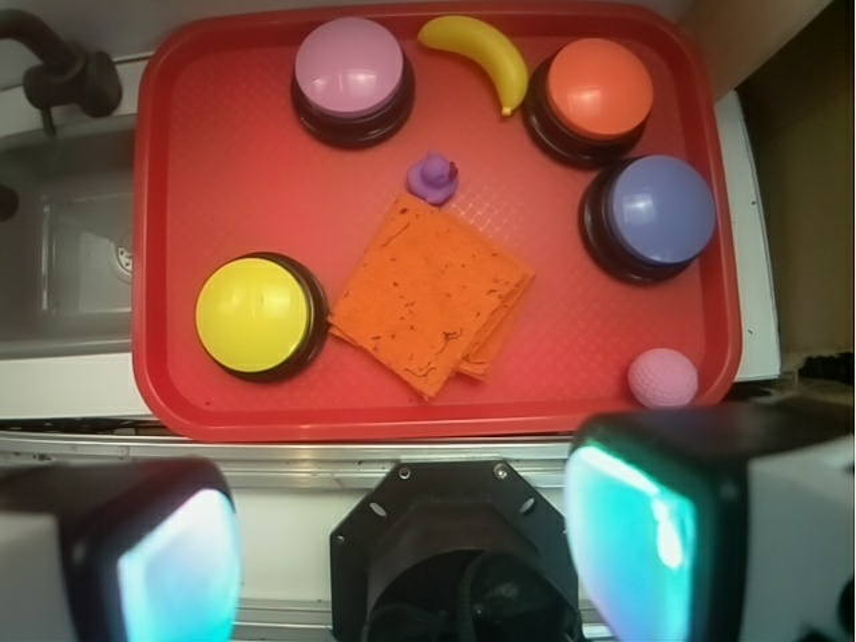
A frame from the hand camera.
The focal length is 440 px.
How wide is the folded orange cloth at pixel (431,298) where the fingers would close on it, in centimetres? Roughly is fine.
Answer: 10cm
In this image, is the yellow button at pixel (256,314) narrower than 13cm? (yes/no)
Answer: yes
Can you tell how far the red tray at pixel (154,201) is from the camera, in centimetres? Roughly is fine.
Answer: 30cm
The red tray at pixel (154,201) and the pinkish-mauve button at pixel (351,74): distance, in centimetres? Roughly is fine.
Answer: 16cm
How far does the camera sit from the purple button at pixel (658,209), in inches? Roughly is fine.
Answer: 11in
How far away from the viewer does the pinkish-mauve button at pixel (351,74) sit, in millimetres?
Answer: 275mm
